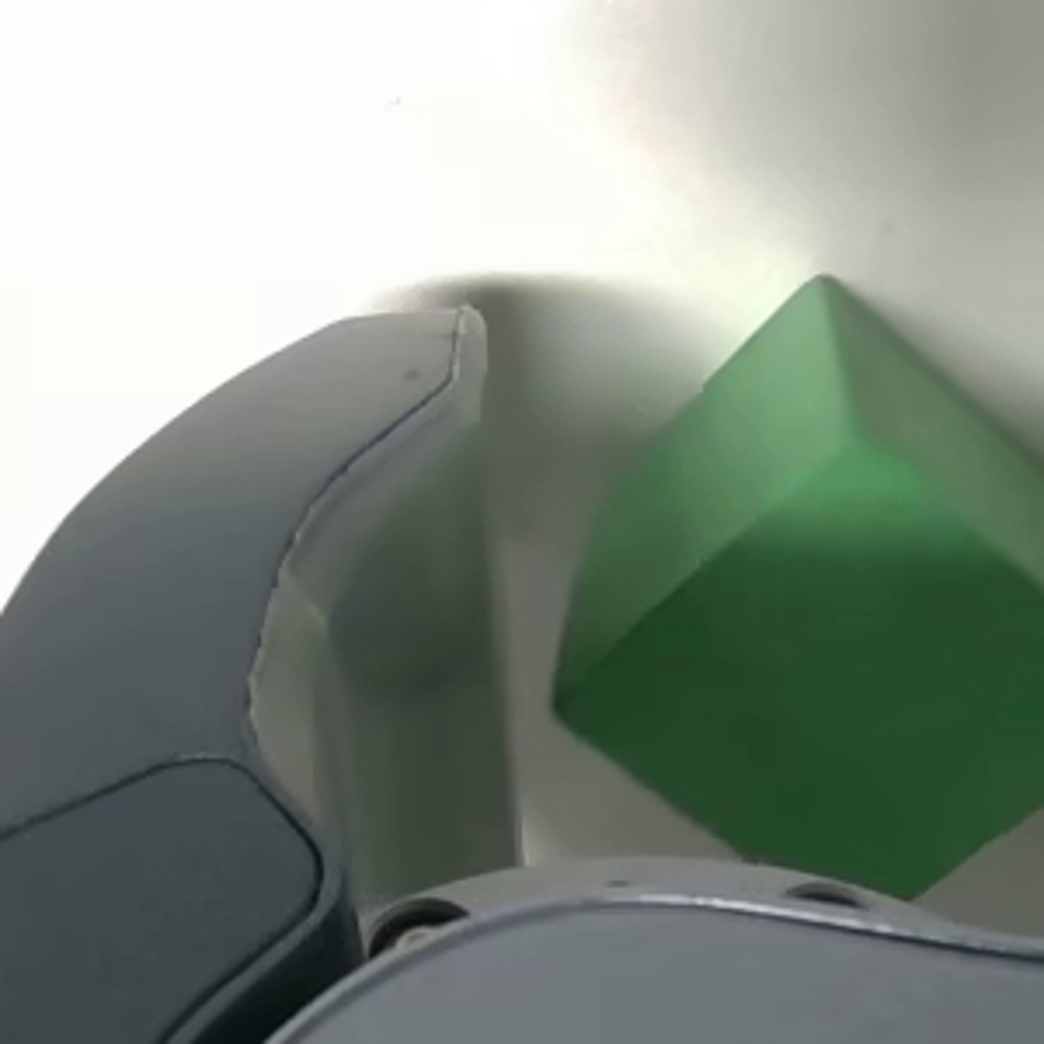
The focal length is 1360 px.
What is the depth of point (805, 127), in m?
0.138
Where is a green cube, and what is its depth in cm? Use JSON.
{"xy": [861, 603], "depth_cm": 11.1}
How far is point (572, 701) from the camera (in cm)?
12.0
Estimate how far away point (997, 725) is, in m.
0.114
